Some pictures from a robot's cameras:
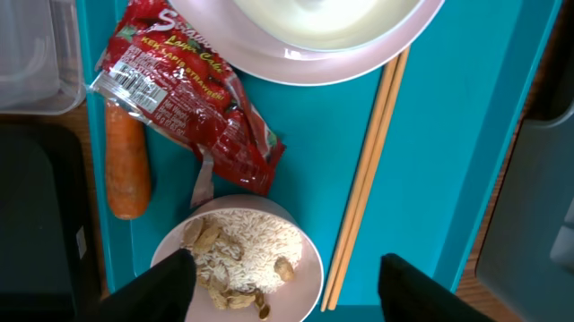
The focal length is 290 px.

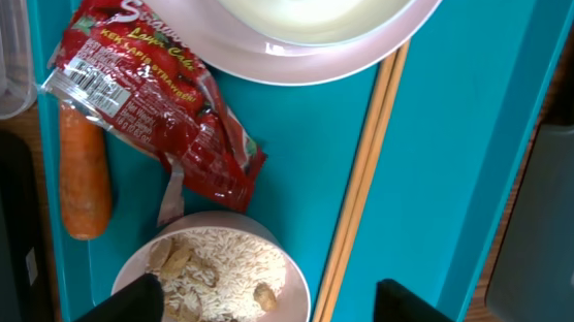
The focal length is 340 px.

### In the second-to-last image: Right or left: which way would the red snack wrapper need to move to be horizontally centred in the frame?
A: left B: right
B

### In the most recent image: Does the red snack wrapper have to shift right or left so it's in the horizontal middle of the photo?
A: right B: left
A

